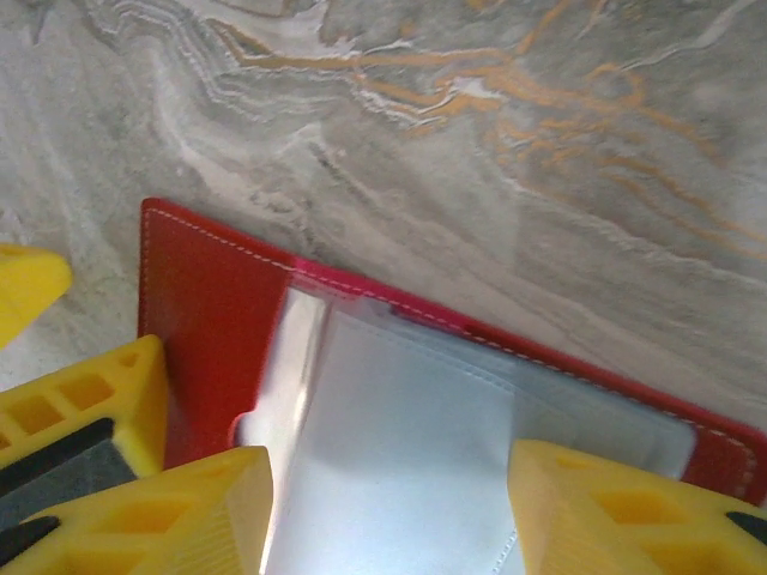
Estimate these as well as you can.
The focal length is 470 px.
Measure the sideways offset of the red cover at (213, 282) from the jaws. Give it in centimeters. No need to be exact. left by 5cm
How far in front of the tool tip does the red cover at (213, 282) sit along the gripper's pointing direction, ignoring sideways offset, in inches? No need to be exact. about 2in
